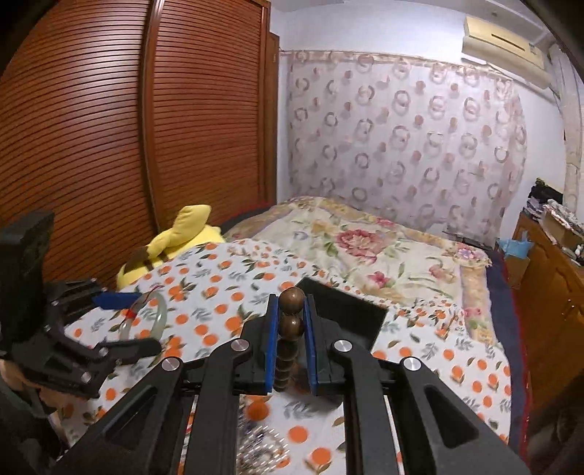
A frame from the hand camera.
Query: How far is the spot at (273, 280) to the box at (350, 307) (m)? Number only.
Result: 0.16
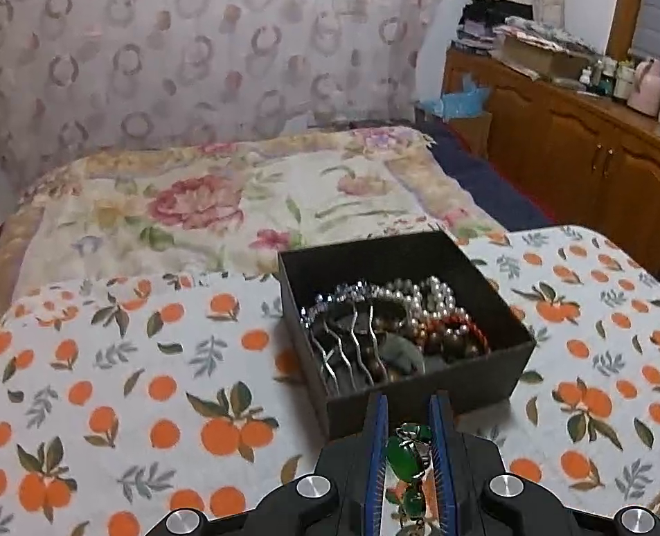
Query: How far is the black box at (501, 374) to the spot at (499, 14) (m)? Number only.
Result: 2.09
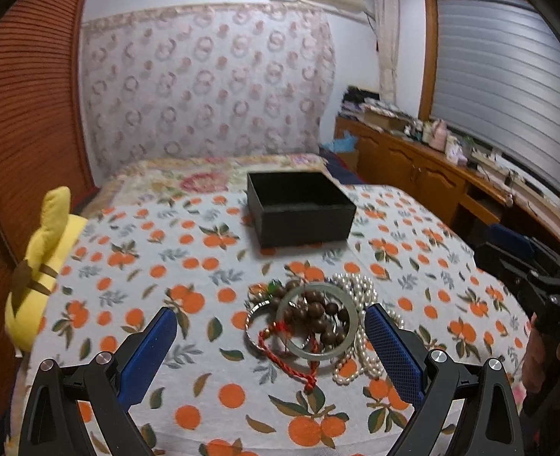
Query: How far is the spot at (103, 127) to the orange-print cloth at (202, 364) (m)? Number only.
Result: 2.26
